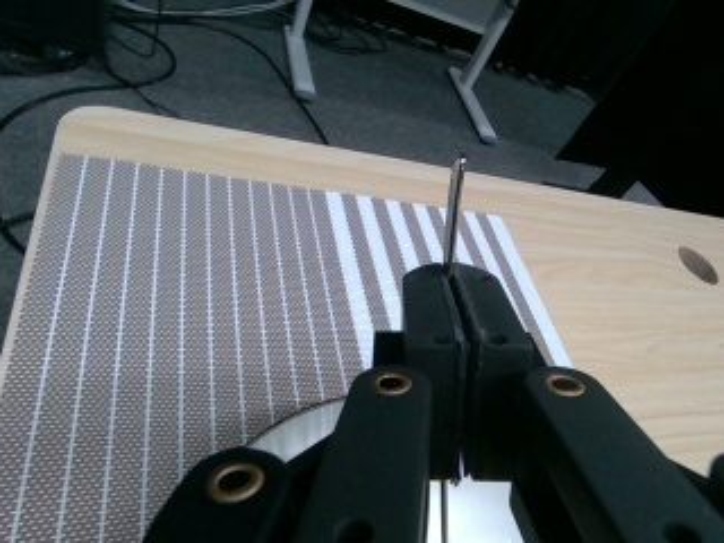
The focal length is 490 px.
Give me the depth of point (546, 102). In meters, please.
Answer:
2.401 m
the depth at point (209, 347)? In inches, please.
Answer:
9.5 in
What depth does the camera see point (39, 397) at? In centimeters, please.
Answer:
20.4 cm
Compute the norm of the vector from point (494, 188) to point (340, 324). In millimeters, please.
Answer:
219 mm
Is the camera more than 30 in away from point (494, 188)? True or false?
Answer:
False
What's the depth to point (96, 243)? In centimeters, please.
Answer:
25.6 cm
